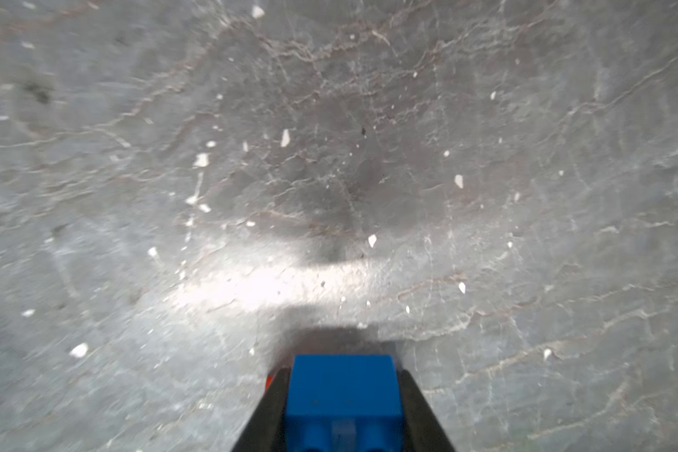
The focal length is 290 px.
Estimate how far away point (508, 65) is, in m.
0.13
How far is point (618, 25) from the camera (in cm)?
12.9
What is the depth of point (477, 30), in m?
0.12
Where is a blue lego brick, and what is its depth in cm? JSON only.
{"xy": [345, 413], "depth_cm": 7.0}
